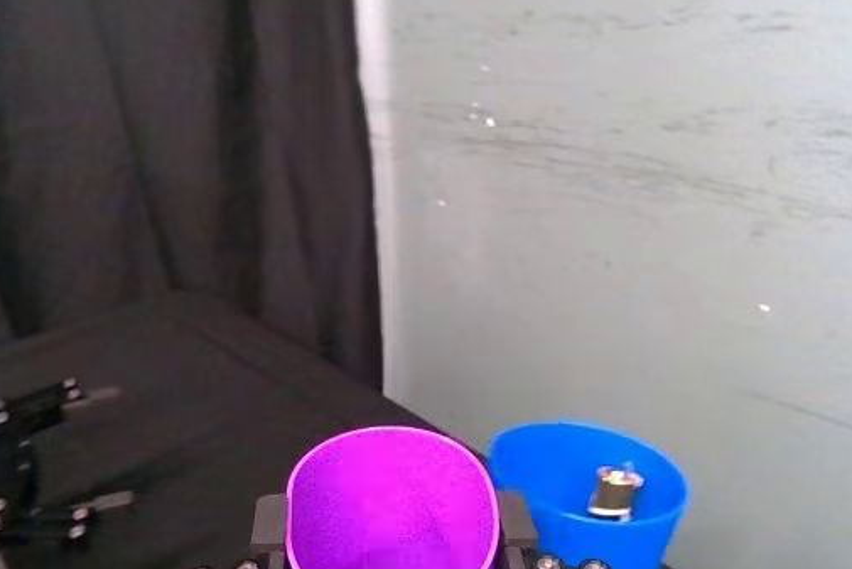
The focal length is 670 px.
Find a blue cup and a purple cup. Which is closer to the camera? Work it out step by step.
Blue cup: pixel (542, 461), depth ≈ 24.8 cm
Purple cup: pixel (393, 514), depth ≈ 17.5 cm
Comparison: 17.5 < 24.8
Closer to the camera: purple cup
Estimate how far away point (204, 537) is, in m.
0.461
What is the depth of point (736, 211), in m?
0.581
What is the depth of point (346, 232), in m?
0.926
